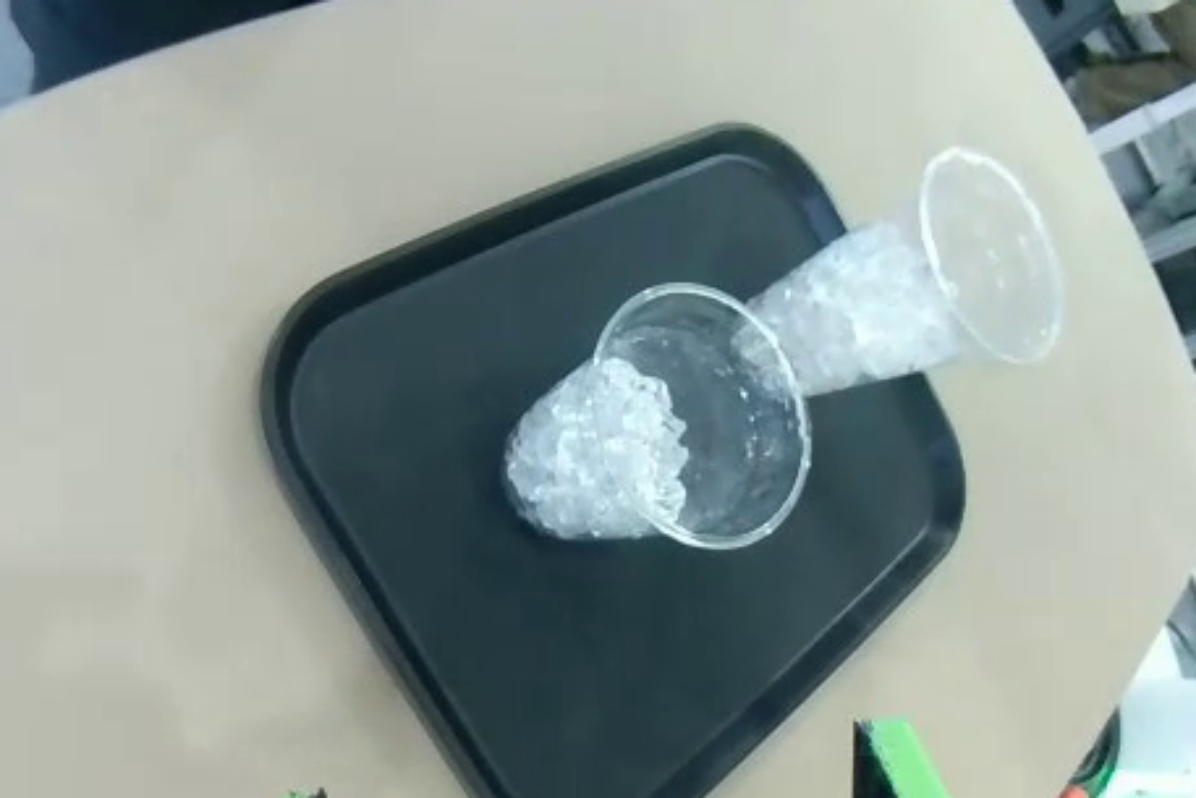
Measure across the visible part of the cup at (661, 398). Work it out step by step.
Actual size ≈ 8.7 cm
Edges: (652, 533), (670, 286)
Size in the image = √((670 − 652)² + (533 − 286)²) = 248 px
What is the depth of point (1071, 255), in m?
0.69
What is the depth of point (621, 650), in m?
0.42
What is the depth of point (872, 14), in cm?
60.3
